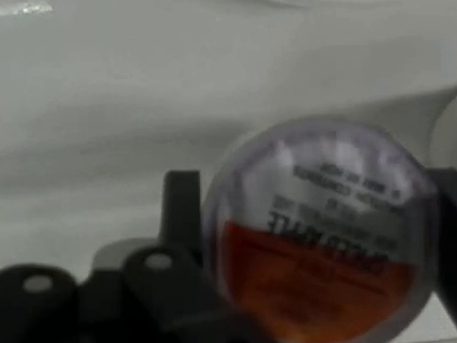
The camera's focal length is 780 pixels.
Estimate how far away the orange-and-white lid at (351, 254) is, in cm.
16.2
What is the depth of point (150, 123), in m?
0.213
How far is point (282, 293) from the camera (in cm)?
16.5
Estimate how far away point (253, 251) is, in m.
0.163
